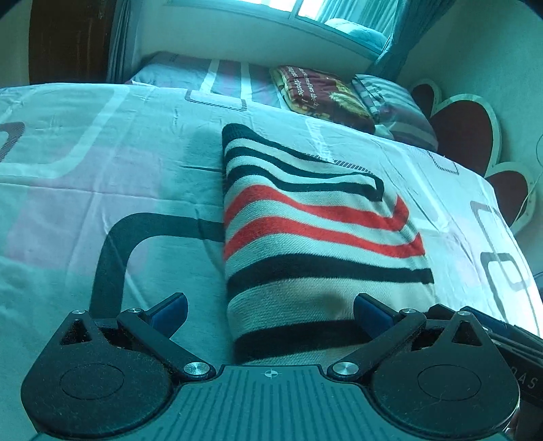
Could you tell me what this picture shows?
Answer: A black gripper reaches toward a striped knit garment lying on a bed, with pillows and a window behind it.
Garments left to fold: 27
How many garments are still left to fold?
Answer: There are 27 garments left to fold.
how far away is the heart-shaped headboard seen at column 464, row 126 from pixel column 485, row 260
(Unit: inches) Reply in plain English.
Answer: Close to 55.7 inches.
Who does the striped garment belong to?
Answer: I can't tell from the photo who owns it.
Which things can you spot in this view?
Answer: I can see a striped garment on a patterned bed cover, some pillows, a window with a curtain, heart-shaped panels and black gripper fingers.
